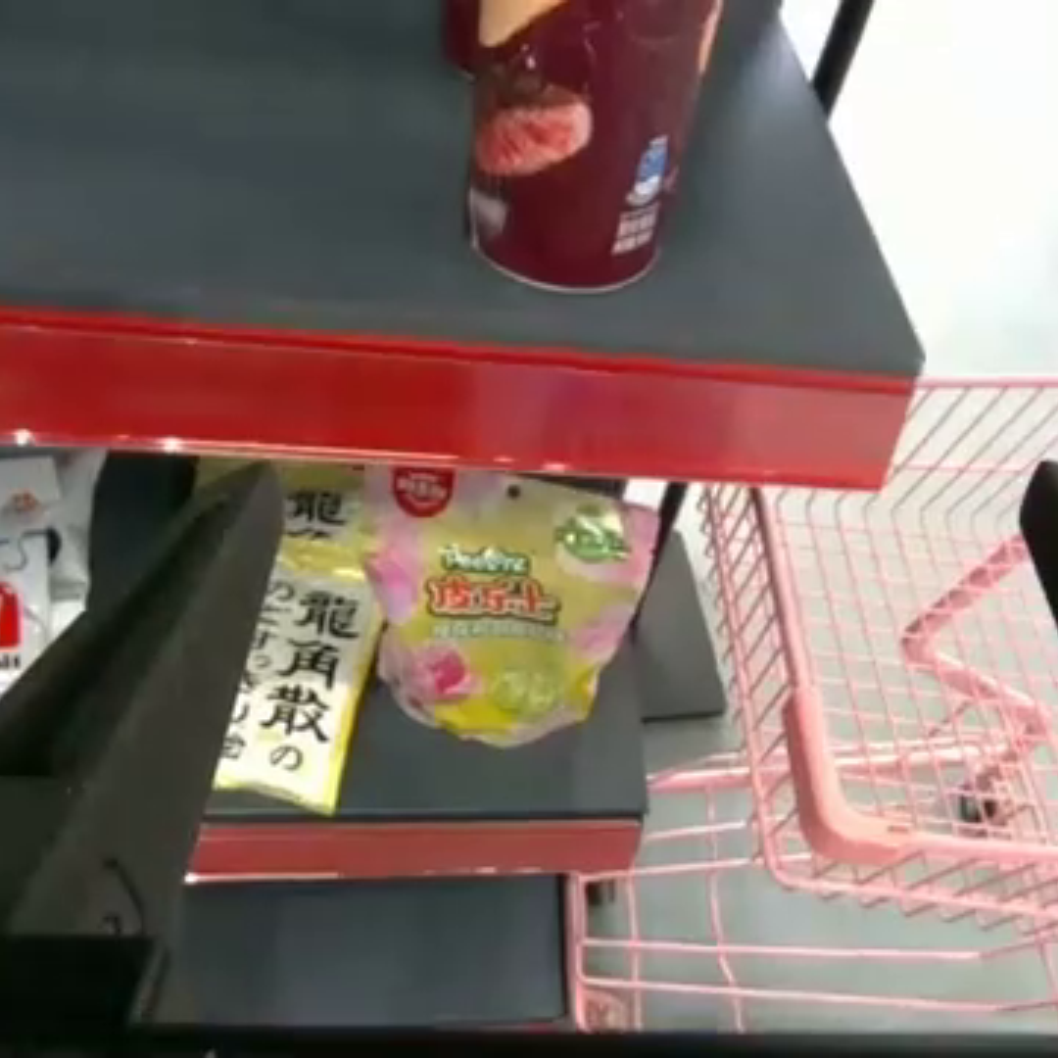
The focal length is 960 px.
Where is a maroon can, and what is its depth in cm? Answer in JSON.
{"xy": [592, 63], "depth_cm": 24.8}
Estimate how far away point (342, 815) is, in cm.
61.8
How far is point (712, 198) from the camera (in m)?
0.348
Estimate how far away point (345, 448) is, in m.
0.295
